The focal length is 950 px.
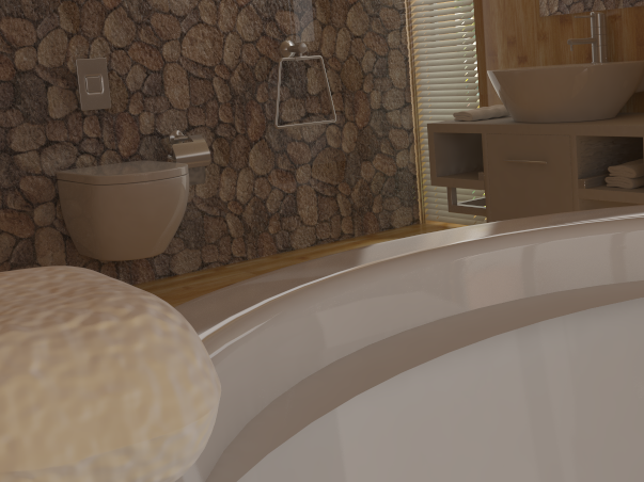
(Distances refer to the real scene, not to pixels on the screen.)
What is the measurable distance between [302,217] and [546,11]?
1.44 m

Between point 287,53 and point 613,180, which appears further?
point 287,53

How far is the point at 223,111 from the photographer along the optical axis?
413 cm

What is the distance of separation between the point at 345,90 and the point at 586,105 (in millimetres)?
1423

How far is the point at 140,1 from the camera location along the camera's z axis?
3.86 m

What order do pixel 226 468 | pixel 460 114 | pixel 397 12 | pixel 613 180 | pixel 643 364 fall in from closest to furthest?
pixel 226 468
pixel 643 364
pixel 613 180
pixel 460 114
pixel 397 12

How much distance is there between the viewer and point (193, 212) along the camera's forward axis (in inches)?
162

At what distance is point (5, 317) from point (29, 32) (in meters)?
3.53

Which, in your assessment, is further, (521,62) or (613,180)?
(521,62)

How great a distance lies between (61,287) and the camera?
1.26ft

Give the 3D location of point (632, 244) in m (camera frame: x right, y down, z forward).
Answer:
(0.27, 0.00, 0.81)

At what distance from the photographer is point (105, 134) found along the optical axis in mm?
3843

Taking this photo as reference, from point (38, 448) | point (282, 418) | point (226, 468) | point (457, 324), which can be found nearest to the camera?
point (38, 448)

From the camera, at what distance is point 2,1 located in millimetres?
3565

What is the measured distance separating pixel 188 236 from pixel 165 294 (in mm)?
397

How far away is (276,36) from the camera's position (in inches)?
167

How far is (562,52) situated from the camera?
3.91 meters

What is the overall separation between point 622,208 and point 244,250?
3.45 m

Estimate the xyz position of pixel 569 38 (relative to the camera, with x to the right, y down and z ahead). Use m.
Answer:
(1.04, -0.85, 3.86)

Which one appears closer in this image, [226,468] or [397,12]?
[226,468]

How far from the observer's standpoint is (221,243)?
4193mm

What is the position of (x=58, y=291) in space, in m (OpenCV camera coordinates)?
(-0.10, 0.02, 0.38)

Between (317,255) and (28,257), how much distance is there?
1228 mm
